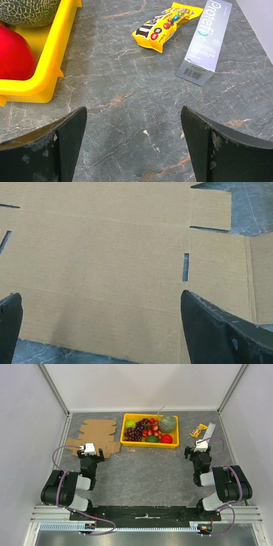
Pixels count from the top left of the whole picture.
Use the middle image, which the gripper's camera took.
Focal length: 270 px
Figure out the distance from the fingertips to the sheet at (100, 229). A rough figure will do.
13 centimetres

